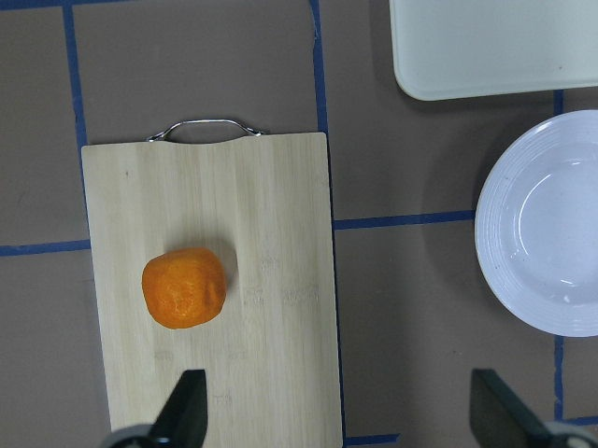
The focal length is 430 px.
What move in the gripper's own frame would carry the fingertips to the round white plate near column 536, row 214? -> Right 22.6cm, then up 3.7cm, then forward 29.0cm
How much approach distance remains between the fingertips and the orange near column 183, row 282? -> 21.7cm
Identify whether the orange near column 183, row 282 is left or right of the gripper in the image. -> Left
